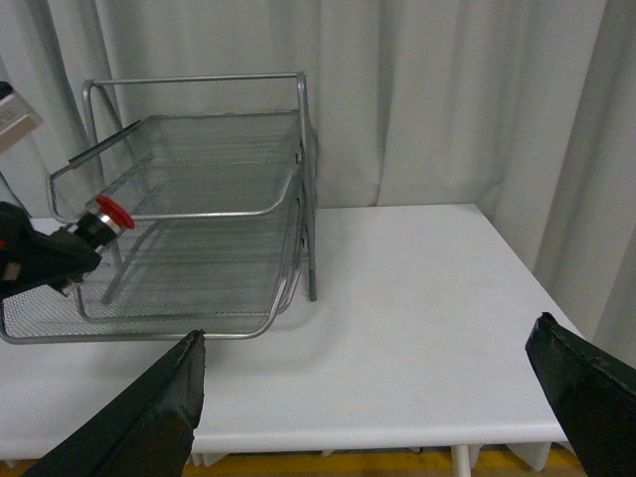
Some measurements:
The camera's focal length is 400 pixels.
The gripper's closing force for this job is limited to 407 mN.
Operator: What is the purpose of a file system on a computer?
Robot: A file system organizes how data is stored on and retrieved from a storage device.
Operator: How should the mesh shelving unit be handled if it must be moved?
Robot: It should be grasped by its sturdy outer frame and kept level, without pulling on the mesh.
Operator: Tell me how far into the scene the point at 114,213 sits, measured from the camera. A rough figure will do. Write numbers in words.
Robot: three hundred six millimetres
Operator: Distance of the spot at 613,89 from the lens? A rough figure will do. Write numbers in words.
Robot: six hundred eighteen millimetres
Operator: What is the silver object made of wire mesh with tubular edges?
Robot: A tiered mesh rack
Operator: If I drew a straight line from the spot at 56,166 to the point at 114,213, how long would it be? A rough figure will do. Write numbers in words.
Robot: four hundred ninety-one millimetres
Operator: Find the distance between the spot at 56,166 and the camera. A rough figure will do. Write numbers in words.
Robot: six hundred eighty-one millimetres
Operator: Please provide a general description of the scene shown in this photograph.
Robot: A tiered metal mesh rack stands on the left side of a plain white table, with pale curtains hanging behind it. Dark gripper fingers are visible at the lower edges, and part of another dark device holding an item with a red end enters from the left.
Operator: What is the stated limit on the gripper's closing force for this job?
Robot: The closing force is limited to 407 mN.
